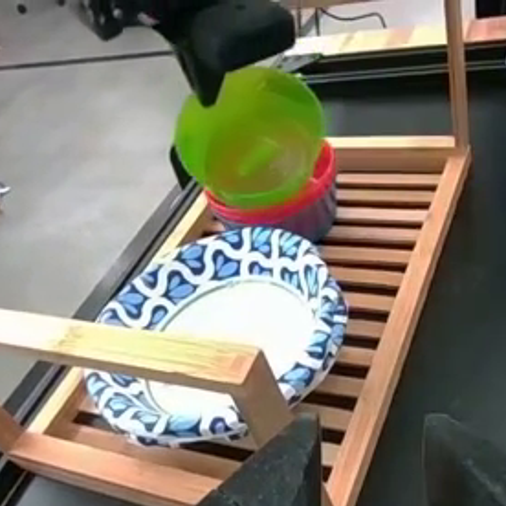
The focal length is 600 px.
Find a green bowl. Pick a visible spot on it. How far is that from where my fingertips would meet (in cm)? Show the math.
Where the fingertips would meet: at (373, 439), depth ≈ 11.0 cm
Green bowl: at (250, 138), depth ≈ 47.4 cm
Ahead = object depth − fingertip depth = 47.4 − 11.0 = 36.4 cm
Right of the fingertips ≈ -6.5 cm
Down from the fingertips ≈ -17.7 cm
Distance = √(ahead² + right² + down²) = √(36.4² + (-6.5)² + (-17.7)²) = 41.0 cm
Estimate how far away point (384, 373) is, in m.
0.402
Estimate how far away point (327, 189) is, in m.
0.502
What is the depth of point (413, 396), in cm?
40.6
